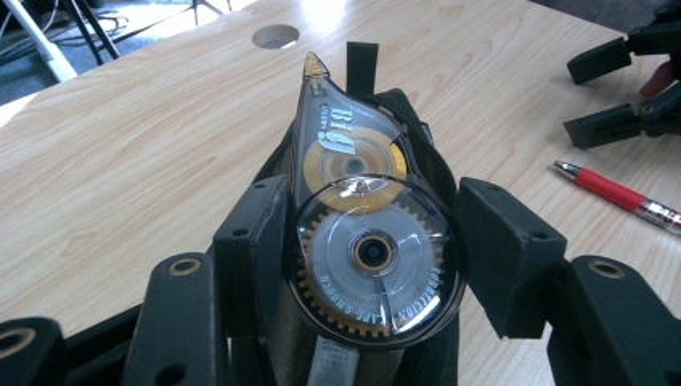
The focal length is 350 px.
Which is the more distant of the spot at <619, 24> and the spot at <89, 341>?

spot at <619, 24>

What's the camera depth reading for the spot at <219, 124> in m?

0.288

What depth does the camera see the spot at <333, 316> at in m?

0.083

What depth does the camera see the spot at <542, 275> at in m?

0.072

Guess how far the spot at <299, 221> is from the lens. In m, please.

0.089

